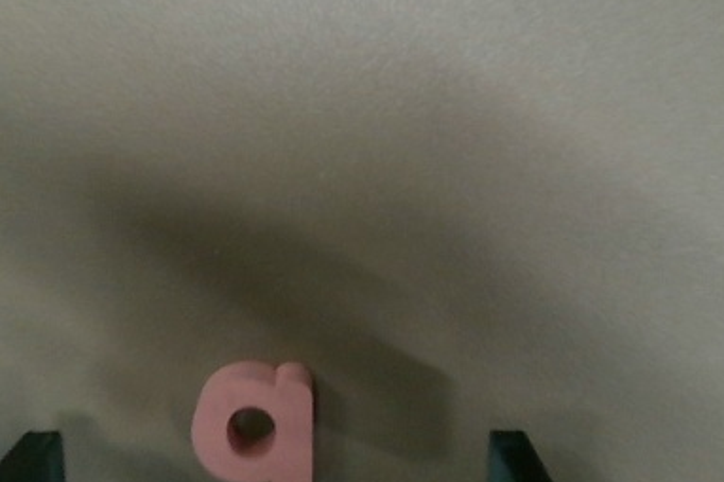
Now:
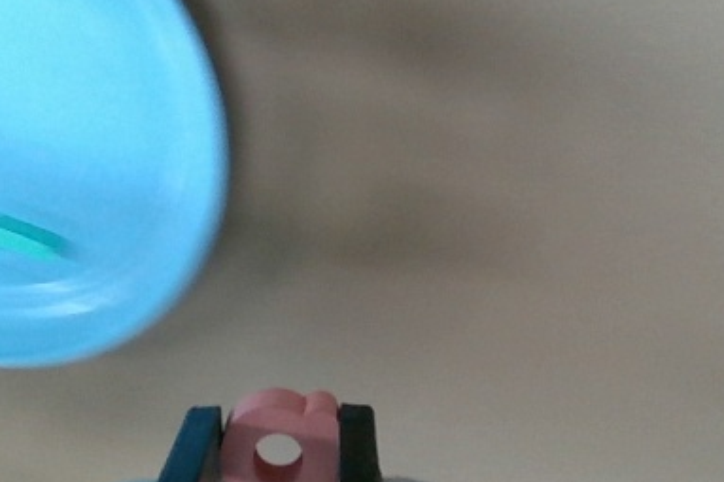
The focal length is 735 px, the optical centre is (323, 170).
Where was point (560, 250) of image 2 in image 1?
out of view
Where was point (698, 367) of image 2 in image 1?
[13, 247]
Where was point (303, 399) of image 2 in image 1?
moved
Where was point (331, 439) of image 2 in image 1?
on the gripper
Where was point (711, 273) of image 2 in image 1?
[48, 44]
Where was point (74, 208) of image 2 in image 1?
out of view
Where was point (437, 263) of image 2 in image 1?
out of view
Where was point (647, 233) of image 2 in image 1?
out of view
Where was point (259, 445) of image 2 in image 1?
moved
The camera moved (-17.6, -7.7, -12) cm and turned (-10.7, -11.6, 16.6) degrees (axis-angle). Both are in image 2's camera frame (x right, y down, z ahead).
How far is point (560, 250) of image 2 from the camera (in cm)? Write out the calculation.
In image 1: out of view, so can't triangulate
Depth ≈ 26.9 cm
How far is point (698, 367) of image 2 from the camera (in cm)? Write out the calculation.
In image 1: (13, 247)
Lens distortion: small
Without the rotation = (13, 247) rotated by (10.7, 11.6, -16.6) degrees = (190, 169)
Parallax in x = 190 - 698 = -508 px
Pixels from centre = 190 - 323 = -133 px
Depth = (focal length * move right - pixels from centre * move ahead) / parallax = (735 * (-17.6) - (-133) * (-12)) / (-508) = (-12936 - 1596) / (-508) = -14532 / (-508) = 28.6 cm
